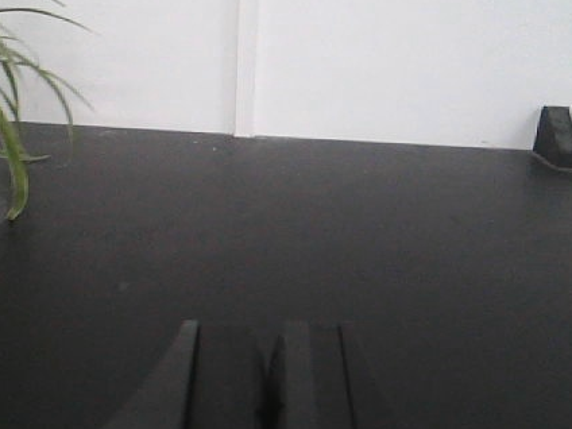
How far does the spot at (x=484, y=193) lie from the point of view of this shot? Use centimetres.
77.1
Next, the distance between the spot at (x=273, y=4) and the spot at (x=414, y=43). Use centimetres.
20.4
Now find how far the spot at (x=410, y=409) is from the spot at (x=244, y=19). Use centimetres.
64.3
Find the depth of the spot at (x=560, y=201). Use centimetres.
75.7
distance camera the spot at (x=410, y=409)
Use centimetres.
39.9
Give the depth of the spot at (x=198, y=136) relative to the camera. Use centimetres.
94.2
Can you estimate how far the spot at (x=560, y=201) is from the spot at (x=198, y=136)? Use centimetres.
47.9
